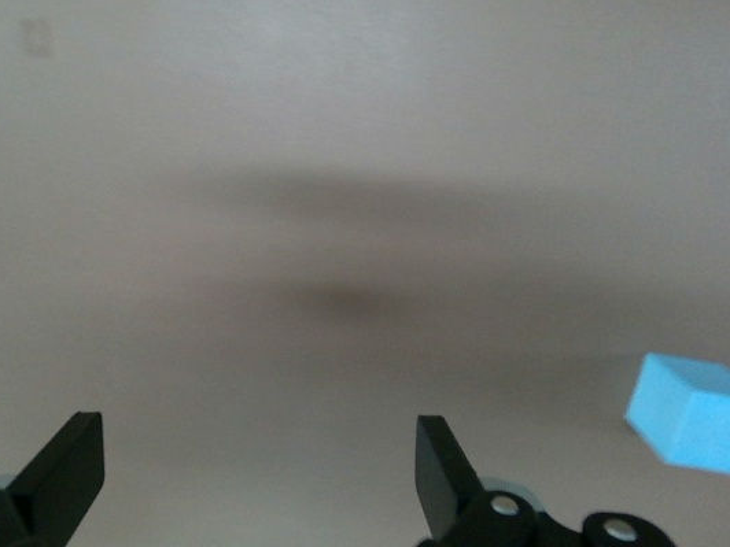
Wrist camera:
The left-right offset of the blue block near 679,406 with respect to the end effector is 29cm right.
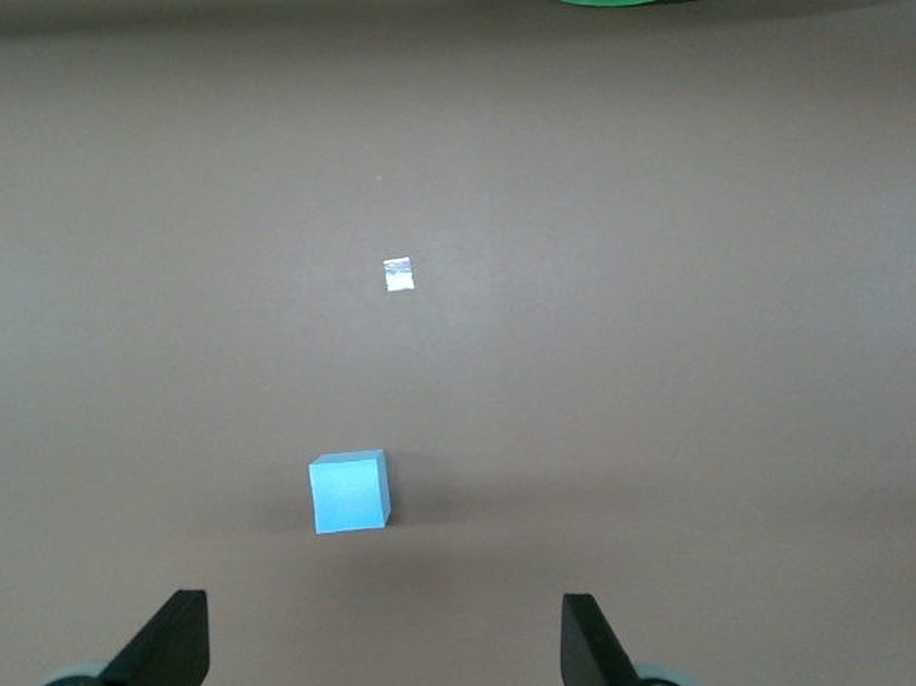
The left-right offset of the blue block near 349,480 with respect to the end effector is 5cm left.
